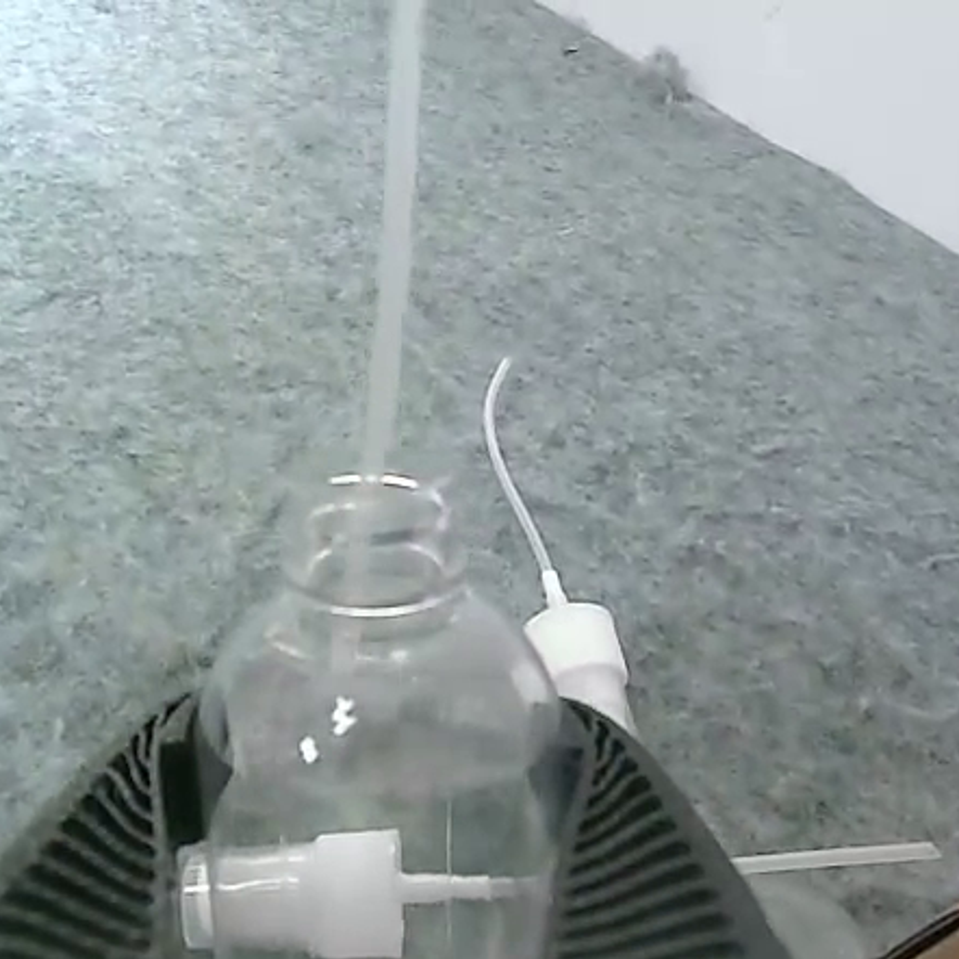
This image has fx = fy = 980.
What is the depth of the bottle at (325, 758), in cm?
12.0
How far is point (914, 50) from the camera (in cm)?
38.1
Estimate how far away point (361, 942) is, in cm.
11.5
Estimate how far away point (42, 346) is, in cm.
27.3
